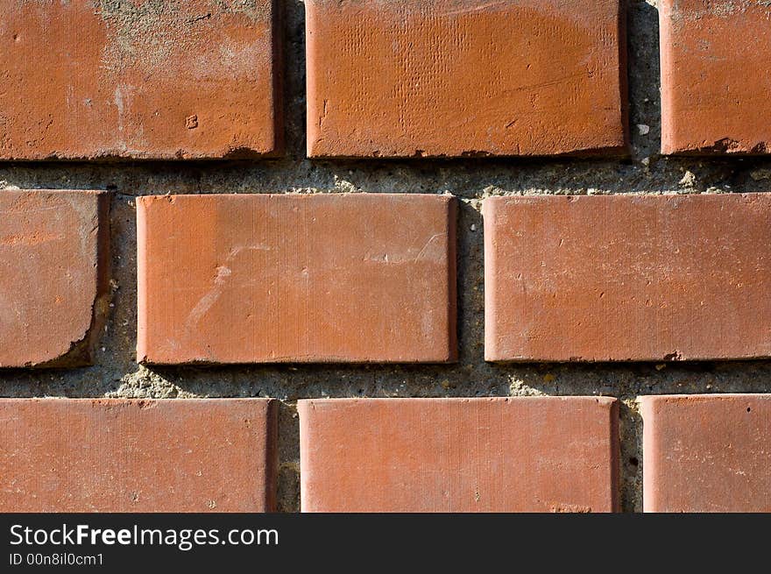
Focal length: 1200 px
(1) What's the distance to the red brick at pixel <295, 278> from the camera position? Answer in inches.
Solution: 17.7
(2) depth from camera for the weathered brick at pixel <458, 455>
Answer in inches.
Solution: 17.8
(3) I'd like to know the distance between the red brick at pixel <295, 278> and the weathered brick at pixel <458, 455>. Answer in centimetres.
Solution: 9.1
